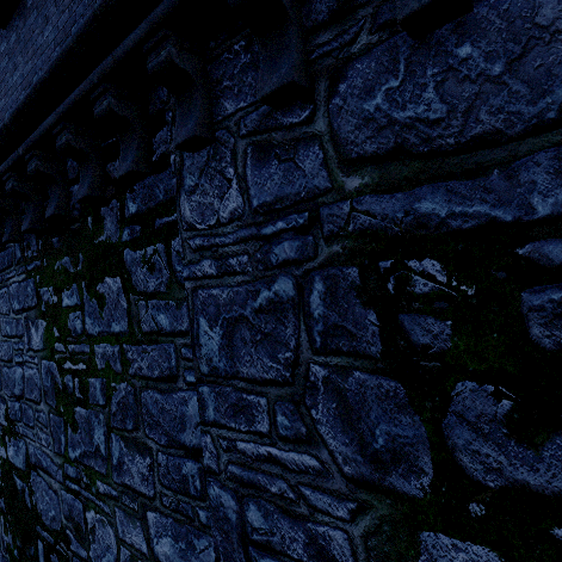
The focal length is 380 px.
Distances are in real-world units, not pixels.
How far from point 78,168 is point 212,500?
13.5 ft

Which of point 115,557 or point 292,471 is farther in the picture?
point 115,557

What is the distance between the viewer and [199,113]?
298 centimetres

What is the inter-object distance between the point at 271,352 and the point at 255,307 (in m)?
0.36

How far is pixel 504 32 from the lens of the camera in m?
1.70

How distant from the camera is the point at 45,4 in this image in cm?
395

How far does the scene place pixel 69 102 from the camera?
12.7 ft

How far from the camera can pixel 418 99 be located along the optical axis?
6.53 ft

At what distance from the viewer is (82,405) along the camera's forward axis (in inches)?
204

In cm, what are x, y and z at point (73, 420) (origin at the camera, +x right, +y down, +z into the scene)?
(-281, 186, 543)

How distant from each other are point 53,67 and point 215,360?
3415 millimetres

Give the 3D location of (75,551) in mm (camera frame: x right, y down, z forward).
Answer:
(-2810, 3681, 5642)

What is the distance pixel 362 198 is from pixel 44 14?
4.26 meters

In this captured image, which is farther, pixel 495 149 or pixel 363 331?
pixel 363 331

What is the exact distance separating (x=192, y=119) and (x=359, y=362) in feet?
7.33

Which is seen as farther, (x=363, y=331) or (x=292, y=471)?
(x=292, y=471)

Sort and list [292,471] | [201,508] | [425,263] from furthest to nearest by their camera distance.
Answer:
[201,508] → [292,471] → [425,263]

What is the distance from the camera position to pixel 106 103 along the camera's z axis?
3.48 m

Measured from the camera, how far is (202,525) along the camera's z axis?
3626mm

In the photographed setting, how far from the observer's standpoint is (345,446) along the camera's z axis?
253cm

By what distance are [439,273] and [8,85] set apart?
19.2ft

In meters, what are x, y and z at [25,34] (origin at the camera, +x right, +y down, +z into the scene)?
(-3.05, -2.96, 4.39)

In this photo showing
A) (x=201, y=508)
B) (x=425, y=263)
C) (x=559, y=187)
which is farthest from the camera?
(x=201, y=508)
